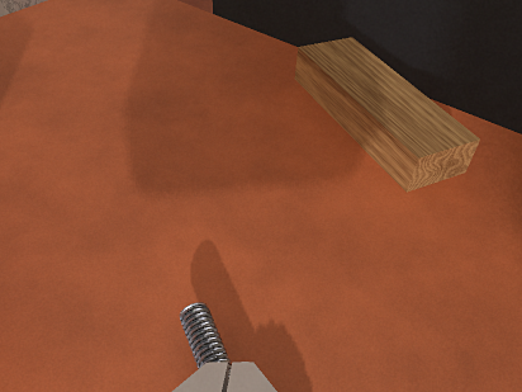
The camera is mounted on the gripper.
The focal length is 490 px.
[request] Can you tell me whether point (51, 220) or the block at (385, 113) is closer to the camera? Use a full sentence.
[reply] Of the two, point (51, 220) and the block at (385, 113), the one nearest the camera is point (51, 220).
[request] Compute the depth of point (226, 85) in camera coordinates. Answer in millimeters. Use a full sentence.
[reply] From where the picture was taken, point (226, 85) is about 338 millimeters away.
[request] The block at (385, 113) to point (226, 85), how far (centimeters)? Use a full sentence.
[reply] The block at (385, 113) and point (226, 85) sit about 11.3 centimeters from each other.
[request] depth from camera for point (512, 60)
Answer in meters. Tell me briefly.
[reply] The range from the camera to point (512, 60) is 0.434 meters.
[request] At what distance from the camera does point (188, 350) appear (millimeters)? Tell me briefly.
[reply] Along the camera's viewing axis, point (188, 350) is 192 millimeters out.
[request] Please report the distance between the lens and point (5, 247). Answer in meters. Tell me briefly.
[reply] Point (5, 247) lies at roughly 0.225 meters from the camera.
